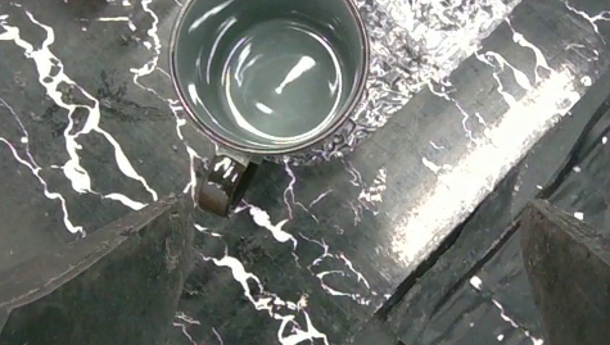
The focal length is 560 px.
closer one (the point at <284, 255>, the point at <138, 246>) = point at <138, 246>
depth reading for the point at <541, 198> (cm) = 34.0
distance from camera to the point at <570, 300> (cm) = 11.2
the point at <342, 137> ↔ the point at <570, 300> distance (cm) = 23.4
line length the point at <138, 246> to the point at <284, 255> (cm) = 22.7
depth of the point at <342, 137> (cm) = 33.8
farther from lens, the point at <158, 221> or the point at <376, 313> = point at <376, 313>
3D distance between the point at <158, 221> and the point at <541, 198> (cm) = 27.9
